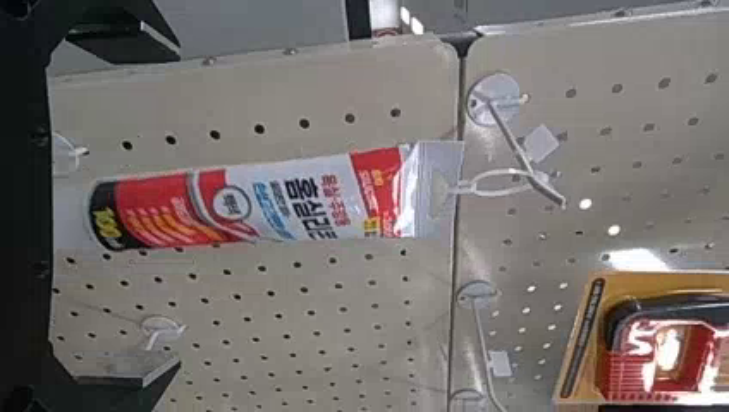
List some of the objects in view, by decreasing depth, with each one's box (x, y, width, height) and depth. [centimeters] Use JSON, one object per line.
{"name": "white metal pegboard hook", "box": [141, 316, 46, 34], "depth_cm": 33.3}
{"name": "white metal pegboard hook", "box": [452, 280, 53, 132], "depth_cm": 32.8}
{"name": "white metal pegboard hook", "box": [52, 132, 37, 45], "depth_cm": 23.8}
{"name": "white metal pegboard hook", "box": [454, 74, 113, 135], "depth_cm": 23.1}

